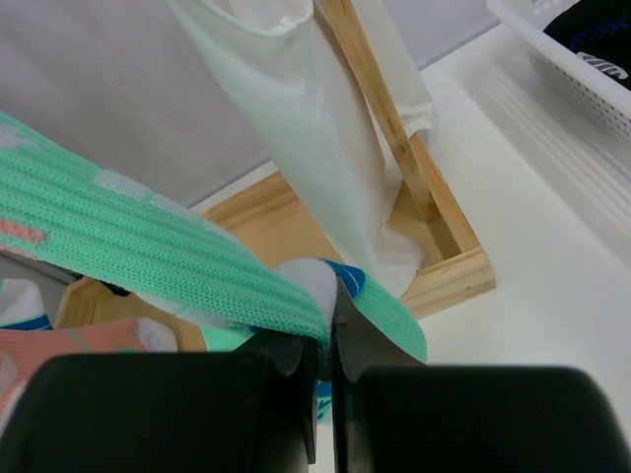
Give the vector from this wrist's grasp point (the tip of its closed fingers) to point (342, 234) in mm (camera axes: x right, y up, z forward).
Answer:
(13, 21, 87)

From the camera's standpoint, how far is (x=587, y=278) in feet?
1.015

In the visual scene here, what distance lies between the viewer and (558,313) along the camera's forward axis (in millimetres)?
306

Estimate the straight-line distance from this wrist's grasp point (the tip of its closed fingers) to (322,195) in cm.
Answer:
7.5

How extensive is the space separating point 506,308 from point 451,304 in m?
0.045

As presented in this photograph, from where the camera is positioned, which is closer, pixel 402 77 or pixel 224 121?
pixel 402 77

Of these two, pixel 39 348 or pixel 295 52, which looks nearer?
pixel 295 52

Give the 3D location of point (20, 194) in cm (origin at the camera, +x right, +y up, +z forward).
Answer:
(-5.8, 0.8, 7.3)

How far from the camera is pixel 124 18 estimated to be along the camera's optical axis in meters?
0.460

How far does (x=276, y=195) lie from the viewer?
515 mm

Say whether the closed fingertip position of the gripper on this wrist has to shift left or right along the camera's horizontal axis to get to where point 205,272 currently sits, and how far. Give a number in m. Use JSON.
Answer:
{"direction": "left", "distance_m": 0.027}

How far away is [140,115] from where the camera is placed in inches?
21.65

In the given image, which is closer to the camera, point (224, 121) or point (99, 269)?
point (99, 269)

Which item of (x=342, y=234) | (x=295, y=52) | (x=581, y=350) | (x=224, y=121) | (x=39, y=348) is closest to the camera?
(x=295, y=52)

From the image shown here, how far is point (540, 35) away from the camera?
0.330 meters

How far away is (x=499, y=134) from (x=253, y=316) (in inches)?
16.57

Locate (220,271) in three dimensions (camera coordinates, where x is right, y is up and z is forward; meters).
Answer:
(-0.023, -0.008, 0.088)

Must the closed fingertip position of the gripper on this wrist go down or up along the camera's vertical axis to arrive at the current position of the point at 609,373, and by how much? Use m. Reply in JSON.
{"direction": "down", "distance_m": 0.078}

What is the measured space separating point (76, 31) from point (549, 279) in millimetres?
582

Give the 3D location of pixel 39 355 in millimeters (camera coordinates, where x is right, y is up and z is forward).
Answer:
(-236, -99, 320)

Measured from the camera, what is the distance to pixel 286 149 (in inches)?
7.40

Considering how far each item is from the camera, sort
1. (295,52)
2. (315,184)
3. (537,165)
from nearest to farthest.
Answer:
(295,52) < (315,184) < (537,165)

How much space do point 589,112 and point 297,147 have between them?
1.100ft

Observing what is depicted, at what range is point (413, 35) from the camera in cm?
54.6

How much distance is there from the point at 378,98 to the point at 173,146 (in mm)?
414

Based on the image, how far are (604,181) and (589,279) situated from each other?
99mm

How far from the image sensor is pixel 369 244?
9.63 inches
